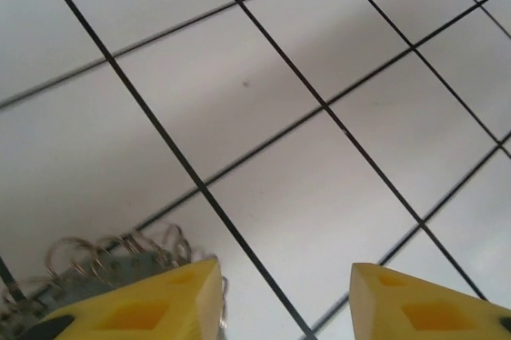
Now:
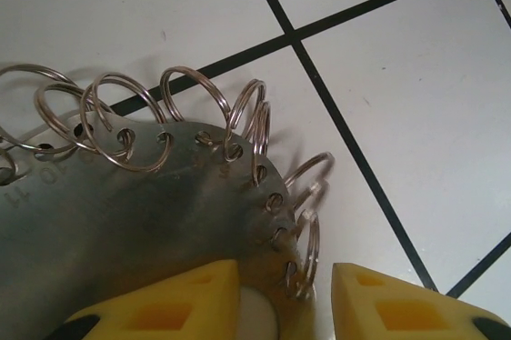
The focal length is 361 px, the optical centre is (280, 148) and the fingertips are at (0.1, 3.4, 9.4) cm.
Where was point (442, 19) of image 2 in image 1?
[301, 150]
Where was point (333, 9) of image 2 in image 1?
[226, 161]
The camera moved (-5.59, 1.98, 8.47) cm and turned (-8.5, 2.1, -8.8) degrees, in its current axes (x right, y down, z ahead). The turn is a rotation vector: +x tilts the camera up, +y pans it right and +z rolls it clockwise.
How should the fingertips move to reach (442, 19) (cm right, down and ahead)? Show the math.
Match in image 1: (301, 150)
Lens distortion: small
Without the rotation = (301, 150) rotated by (8.5, -2.1, 8.8) degrees = (291, 99)
Shift in x = 291 − 442 = -151 px
Pixels from centre = 291 − 280 = 11 px
Depth = (focal length × move right − pixels from centre × move ahead) ÷ shift = (361 × (-5.59) − 11 × 8.47) ÷ (-151) = (-2017.99 − 93.17) ÷ (-151) = -2111.16 ÷ (-151) = 14.0 cm
Right of the camera ≈ 6.4 cm
Down from the camera ≈ -5.1 cm
Offset = (right, down, depth) − fingertips = (6.4, -5.1, 14.0) − (0.1, 3.4, 9.4) = (6.3, -8.5, 4.6) cm
If I closed now, would that point be between the fingertips? no
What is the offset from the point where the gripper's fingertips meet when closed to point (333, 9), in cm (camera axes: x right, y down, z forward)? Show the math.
Match in image 1: (226, 161)
Lens distortion: small
Without the rotation = (226, 161) rotated by (8.5, -2.1, 8.8) degrees = (215, 98)
Shift in x = 215 − 333 = -118 px
Pixels from centre = 215 − 280 = -65 px
Depth = (focal length × move right − pixels from centre × move ahead) ÷ shift = (361 × (-5.59) − (-65) × 8.47) ÷ (-118) = (-2017.99 − (-550.55)) ÷ (-118) = -1467.44 ÷ (-118) = 12.4 cm
Right of the camera = (x − centre x) × depth ÷ focal length = (333 − 280) × 12.4 ÷ 361 = 1.8 cm
Down from the camera = (y − centre y) × depth ÷ focal length = (9 − 148) × 12.4 ÷ 361 = -4.8 cm
Offset = (right, down, depth) − fingertips = (1.8, -4.8, 12.4) − (0.1, 3.4, 9.4) = (1.7, -8.2, 3.0) cm
If I closed now, would that point be between the fingertips? no
